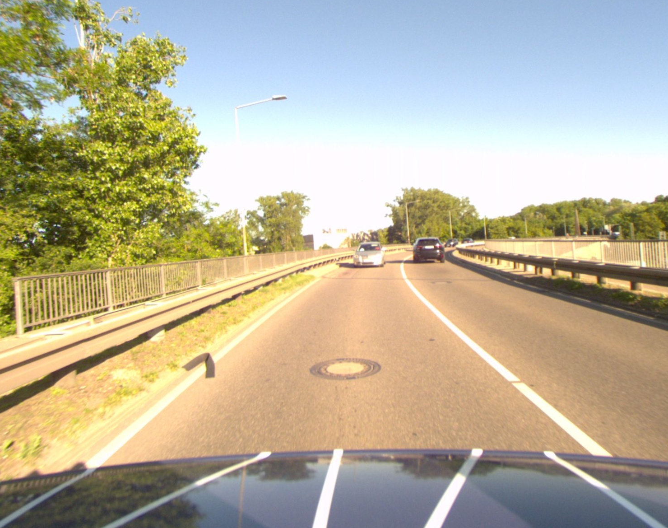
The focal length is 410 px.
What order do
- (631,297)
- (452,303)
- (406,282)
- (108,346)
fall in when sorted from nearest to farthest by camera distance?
(108,346) → (631,297) → (452,303) → (406,282)

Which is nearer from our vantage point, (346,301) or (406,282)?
(346,301)

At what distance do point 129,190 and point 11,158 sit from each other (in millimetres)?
8257

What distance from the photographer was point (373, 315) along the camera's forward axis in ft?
29.1

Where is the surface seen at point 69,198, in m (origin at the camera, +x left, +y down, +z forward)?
(8.25, -2.04, 12.87)

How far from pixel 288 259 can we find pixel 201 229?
746cm

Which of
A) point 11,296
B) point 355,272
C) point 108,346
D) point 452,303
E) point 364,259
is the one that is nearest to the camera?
point 108,346

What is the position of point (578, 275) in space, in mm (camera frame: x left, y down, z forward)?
(-6535, 301, 10884)

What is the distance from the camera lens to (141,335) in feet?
17.6

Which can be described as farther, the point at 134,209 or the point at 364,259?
the point at 364,259

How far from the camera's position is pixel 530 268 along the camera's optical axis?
50.8 ft

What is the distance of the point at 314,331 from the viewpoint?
25.5ft

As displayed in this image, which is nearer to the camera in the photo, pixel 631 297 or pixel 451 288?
pixel 631 297

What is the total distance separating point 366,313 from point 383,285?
5425mm

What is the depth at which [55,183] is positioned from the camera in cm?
1360

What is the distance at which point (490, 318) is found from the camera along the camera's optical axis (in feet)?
26.8

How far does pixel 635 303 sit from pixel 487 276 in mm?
8114

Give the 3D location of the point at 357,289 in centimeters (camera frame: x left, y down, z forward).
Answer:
(-78, 82, 1363)

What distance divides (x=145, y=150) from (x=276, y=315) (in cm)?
524

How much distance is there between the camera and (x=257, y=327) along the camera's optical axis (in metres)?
8.30

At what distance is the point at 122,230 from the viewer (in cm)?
1059

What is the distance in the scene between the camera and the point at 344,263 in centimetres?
2823

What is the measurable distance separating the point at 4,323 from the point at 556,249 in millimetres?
20620
